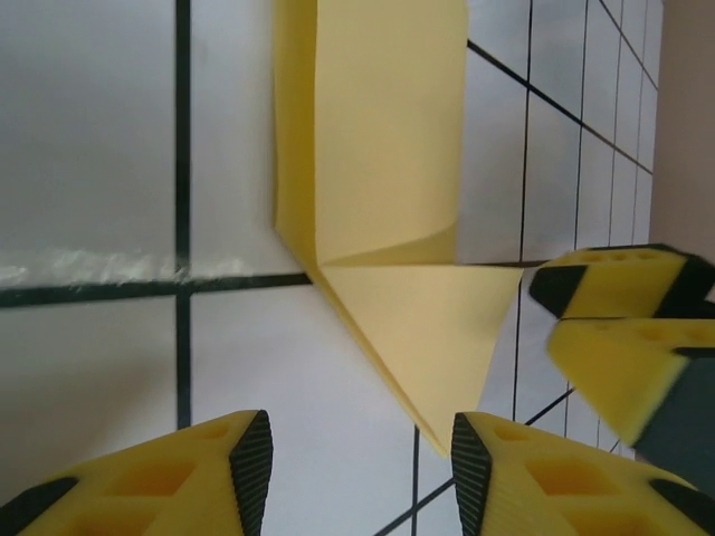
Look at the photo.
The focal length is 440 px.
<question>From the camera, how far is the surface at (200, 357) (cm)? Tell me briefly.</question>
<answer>10.9 centimeters, roughly.</answer>
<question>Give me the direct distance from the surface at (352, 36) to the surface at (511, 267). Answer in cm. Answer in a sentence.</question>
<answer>That's roughly 15.3 centimeters.</answer>
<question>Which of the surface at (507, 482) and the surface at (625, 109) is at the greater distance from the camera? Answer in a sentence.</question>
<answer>That would be the surface at (625, 109).</answer>
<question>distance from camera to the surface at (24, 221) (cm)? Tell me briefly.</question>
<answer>Roughly 8.1 centimeters.</answer>
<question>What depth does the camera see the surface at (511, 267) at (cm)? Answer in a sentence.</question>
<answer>I'd estimate 24.2 centimeters.</answer>
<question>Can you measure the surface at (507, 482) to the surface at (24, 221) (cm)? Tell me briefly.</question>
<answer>Close to 9.4 centimeters.</answer>
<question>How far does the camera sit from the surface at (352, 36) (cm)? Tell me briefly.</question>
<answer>Approximately 13.8 centimeters.</answer>
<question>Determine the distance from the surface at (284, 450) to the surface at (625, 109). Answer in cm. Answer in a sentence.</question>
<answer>That's roughly 44.6 centimeters.</answer>
